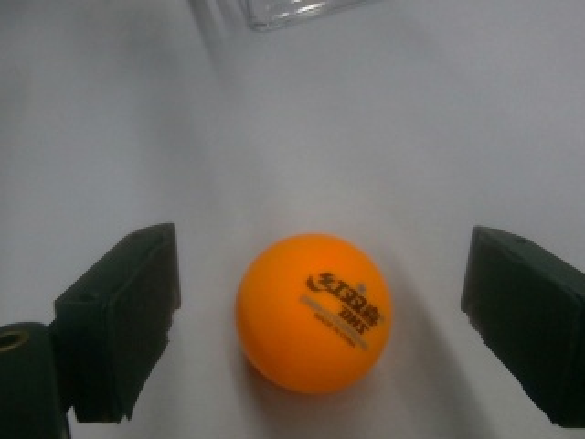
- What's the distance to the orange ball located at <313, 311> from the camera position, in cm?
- 8.2 cm.
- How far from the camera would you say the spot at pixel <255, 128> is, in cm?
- It's 16.9 cm away.
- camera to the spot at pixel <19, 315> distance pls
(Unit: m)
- I'd estimate 0.132 m.
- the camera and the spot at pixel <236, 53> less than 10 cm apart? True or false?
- False.
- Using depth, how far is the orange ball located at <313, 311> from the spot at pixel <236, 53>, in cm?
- About 15.6 cm, straight-line.
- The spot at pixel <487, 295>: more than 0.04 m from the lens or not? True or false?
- True.
